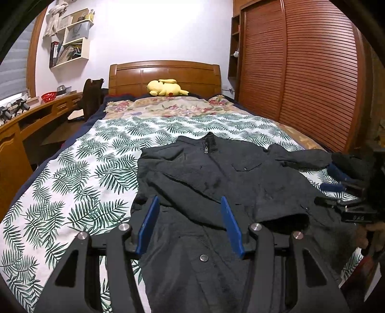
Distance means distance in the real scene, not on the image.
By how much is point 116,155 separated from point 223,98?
1.51m

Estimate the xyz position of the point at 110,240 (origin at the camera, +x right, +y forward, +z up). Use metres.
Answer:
(-0.042, 0.061, -0.042)

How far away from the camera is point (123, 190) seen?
35.1 centimetres

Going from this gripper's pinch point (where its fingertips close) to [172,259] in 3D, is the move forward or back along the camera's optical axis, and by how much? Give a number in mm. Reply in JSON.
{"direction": "forward", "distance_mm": 67}

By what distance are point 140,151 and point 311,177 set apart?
682 mm

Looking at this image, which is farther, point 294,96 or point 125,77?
point 125,77

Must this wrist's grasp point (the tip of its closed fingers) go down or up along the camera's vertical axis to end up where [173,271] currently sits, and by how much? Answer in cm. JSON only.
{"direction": "down", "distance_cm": 13.3}

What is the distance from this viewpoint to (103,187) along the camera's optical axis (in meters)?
0.34

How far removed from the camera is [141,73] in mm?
1516

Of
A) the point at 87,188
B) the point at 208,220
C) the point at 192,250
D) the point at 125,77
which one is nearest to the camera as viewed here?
the point at 192,250

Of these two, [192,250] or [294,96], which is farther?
[294,96]

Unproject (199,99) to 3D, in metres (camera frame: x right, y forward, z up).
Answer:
(0.096, 1.590, 0.692)

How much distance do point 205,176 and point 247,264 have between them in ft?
0.81

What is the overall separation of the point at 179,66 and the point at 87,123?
1339 mm

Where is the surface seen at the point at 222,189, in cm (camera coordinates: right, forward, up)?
(8.1, 37.7, -7.5)

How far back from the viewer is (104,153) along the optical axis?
0.51 metres

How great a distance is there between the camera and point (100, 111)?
1.14 metres

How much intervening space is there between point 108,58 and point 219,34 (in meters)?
1.56

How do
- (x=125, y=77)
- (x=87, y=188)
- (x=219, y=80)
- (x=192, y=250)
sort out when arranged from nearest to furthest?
1. (x=192, y=250)
2. (x=87, y=188)
3. (x=125, y=77)
4. (x=219, y=80)

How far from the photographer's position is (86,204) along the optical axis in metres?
0.28

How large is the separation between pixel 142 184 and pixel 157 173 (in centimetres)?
4.9

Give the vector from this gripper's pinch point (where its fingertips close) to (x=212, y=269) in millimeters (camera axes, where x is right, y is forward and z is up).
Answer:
(34, 52, -136)

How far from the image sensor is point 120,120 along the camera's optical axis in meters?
0.90

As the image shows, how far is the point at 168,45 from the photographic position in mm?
1479

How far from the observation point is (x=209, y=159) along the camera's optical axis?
508 mm

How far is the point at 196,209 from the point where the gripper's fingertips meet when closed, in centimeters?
17.9

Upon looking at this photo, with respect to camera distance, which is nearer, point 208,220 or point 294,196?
point 208,220
